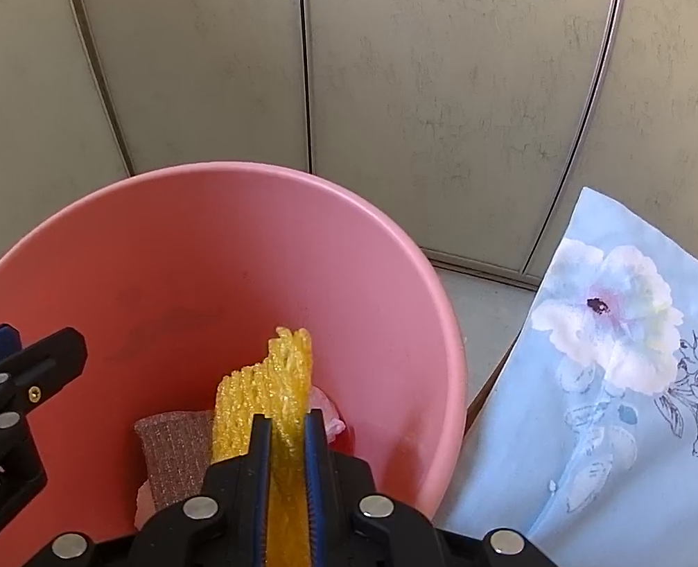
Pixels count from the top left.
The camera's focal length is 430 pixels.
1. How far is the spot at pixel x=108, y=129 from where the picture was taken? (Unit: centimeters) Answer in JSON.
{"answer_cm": 66.5}
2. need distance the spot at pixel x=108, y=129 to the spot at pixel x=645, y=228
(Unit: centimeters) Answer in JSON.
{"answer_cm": 80.6}
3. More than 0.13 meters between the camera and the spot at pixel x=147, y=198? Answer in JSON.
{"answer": true}
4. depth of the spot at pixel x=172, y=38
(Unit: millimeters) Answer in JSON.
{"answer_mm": 533}
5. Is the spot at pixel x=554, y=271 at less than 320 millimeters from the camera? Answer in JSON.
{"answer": true}
